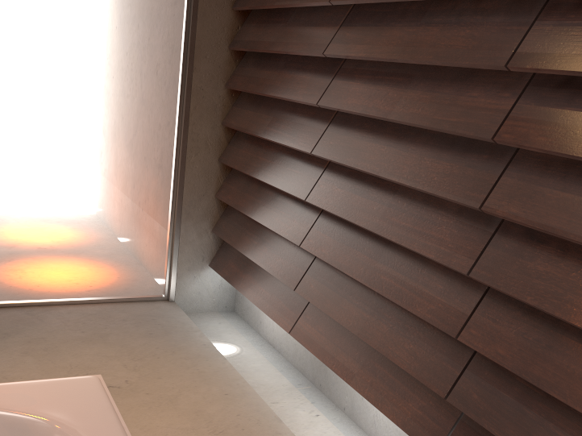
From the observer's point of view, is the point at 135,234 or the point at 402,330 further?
the point at 135,234

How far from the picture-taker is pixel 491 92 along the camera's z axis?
6.67 feet

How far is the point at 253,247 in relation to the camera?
11.0ft

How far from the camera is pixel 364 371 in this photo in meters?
2.52

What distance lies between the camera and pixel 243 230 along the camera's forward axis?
11.6ft

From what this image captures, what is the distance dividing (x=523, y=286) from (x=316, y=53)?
134 cm

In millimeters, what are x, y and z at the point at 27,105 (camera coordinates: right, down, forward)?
(-1213, -518, 3259)

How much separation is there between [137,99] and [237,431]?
1.74m

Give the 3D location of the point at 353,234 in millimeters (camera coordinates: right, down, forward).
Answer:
(231, 63, 2661)

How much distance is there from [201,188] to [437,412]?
1.92 metres

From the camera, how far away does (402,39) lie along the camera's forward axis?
235 centimetres

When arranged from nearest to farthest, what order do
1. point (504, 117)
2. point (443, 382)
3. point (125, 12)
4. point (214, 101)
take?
1. point (504, 117)
2. point (443, 382)
3. point (125, 12)
4. point (214, 101)

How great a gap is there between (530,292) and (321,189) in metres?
1.14

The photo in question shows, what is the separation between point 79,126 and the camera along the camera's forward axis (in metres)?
3.39

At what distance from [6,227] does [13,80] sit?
0.69 meters

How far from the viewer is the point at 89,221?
3.51m

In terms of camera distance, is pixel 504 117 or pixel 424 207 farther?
pixel 424 207

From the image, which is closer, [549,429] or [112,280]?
[549,429]

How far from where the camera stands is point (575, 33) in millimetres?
1757

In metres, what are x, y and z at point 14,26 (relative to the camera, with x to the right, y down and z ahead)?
(-1.23, -0.85, 3.16)

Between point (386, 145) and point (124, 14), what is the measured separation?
1.60 m

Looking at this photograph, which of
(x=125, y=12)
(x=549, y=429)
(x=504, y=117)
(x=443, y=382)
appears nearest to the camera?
(x=549, y=429)

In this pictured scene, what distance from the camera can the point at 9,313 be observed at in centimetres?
335
